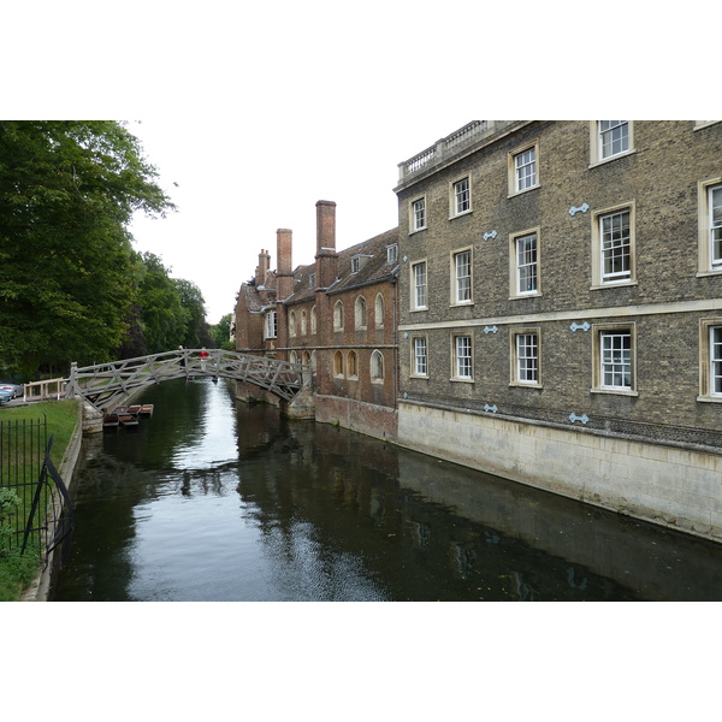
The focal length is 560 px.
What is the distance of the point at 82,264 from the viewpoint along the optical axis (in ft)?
47.8

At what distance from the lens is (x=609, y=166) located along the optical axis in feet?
41.8

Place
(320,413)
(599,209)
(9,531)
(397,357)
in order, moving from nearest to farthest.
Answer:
(9,531) < (599,209) < (397,357) < (320,413)

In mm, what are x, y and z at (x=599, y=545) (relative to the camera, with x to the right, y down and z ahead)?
(4630, 3580, 10898)

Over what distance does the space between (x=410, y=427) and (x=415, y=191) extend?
8.82m

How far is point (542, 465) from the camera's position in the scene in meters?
14.8

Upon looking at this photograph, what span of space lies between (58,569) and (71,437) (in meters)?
10.3

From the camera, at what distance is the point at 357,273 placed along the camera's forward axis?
2850 centimetres

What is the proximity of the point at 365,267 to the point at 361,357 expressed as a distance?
5026 millimetres

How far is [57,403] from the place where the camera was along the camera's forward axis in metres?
24.6

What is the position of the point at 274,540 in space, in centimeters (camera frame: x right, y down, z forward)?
(-182, 381, 1192)

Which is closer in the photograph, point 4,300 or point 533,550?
point 533,550

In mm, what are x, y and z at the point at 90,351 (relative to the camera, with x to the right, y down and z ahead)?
(-7928, -265, 16500)

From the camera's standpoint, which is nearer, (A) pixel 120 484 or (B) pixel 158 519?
(B) pixel 158 519

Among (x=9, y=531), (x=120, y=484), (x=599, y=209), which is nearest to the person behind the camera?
(x=9, y=531)

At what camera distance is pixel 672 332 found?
11453 millimetres

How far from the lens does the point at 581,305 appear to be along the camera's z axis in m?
13.5

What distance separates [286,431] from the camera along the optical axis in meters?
27.6

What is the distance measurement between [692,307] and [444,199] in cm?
1000

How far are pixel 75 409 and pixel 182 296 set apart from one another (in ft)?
184

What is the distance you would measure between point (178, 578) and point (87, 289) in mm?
8309

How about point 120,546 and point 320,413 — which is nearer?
point 120,546

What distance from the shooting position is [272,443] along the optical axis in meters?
24.4
